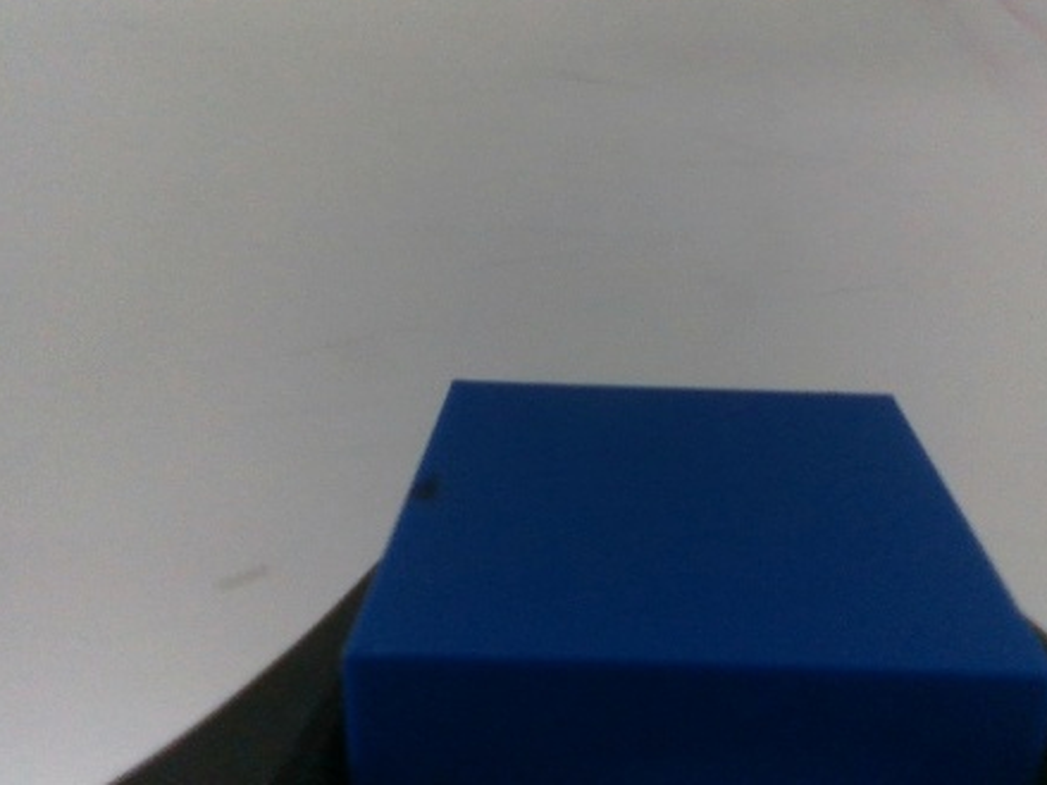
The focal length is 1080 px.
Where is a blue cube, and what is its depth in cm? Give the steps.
Pixel: (688, 597)
Endpoints: (373, 583), (1000, 583)
Span in the image = 1000 - 373 = 627 px
Actual span: about 5.8 cm
Depth = focal length * actual span / span in the image = 1080 * 5.8 / 627 = 10.0 cm
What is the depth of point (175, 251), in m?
0.250
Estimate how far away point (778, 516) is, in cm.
10.9
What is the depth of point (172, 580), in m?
0.264
